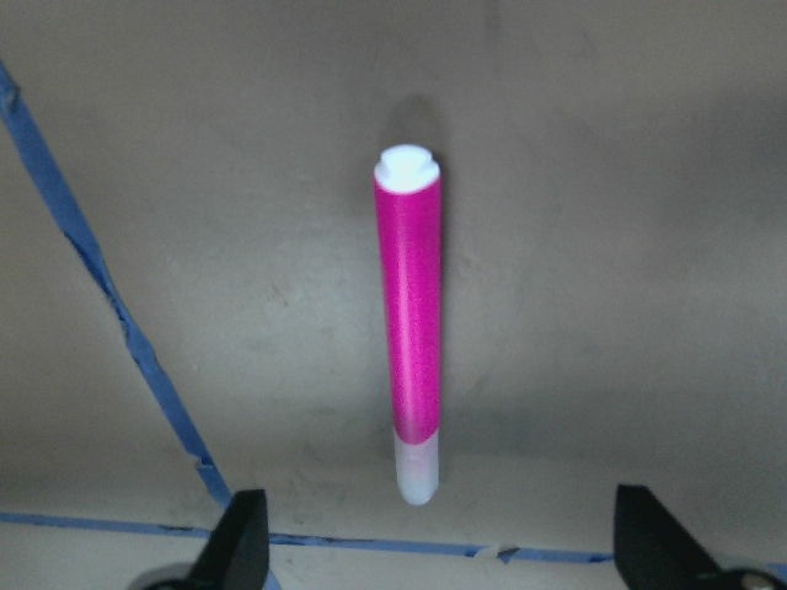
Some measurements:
Operator: For this image, determine the depth of the pen located at (412,346). (Unit: m) Tell me briefly.
Robot: 0.160 metres or so.
Operator: For a straight-on approach to the pen located at (412,346), what lateral and vertical repositioning does the gripper need first? (Unit: m) Answer in a sentence.
Robot: Move 0.007 metres left and 0.044 metres up to align with the pen located at (412,346).
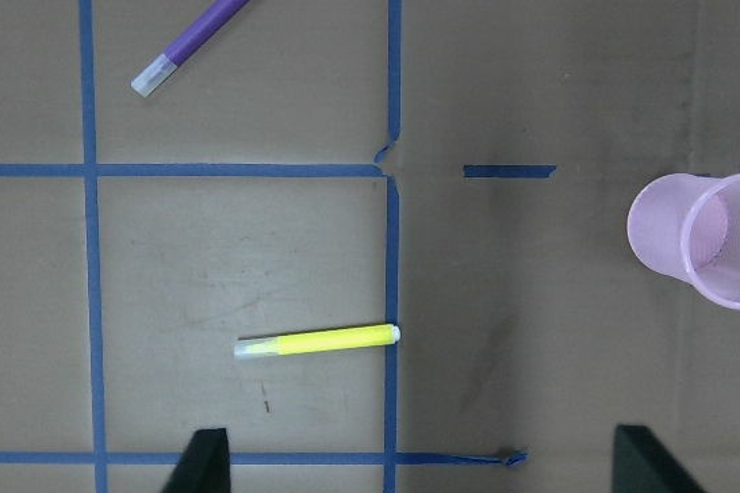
Operator: For this image, determine the depth of the cup located at (716,239). (Unit: m) Tell me briefly.
Robot: 0.501 metres or so.
Operator: For a straight-on approach to the purple pen located at (198,33), what lateral and vertical repositioning does the gripper need first? (Unit: m) Answer in a sentence.
Robot: Move 0.148 metres left and 0.157 metres up to align with the purple pen located at (198,33).
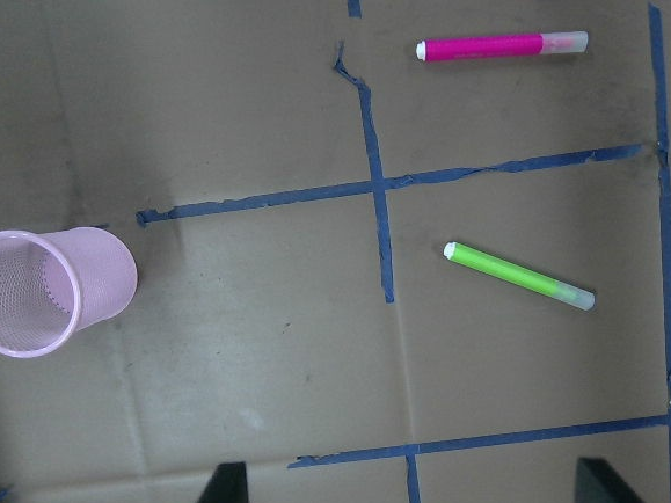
Operator: For this image, determine the depth of the pink pen located at (503,46). (Unit: m) Tell me briefly.
Robot: 0.424 metres or so.
Operator: For a straight-on approach to the pink pen located at (503,46), what lateral and vertical repositioning does the gripper need first? (Unit: m) Answer in a sentence.
Robot: Move 0.094 metres right and 0.217 metres up to align with the pink pen located at (503,46).
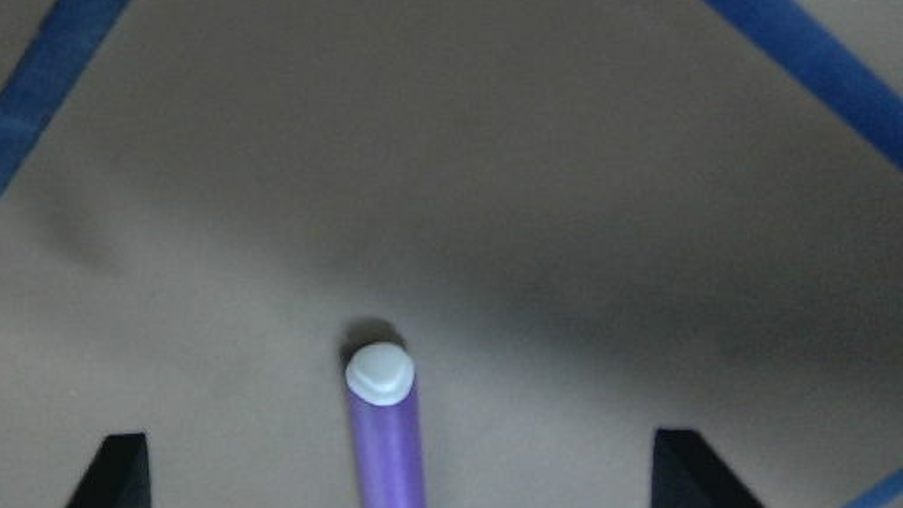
Operator: For this image, determine the depth of the pen located at (385,471). (Unit: m) Tell me briefly.
Robot: 0.195 metres or so.
Operator: For a straight-on approach to the pen located at (385,471), what lateral and vertical repositioning does the gripper need first? (Unit: m) Answer in a sentence.
Robot: Move 0.002 metres left and 0.023 metres down to align with the pen located at (385,471).
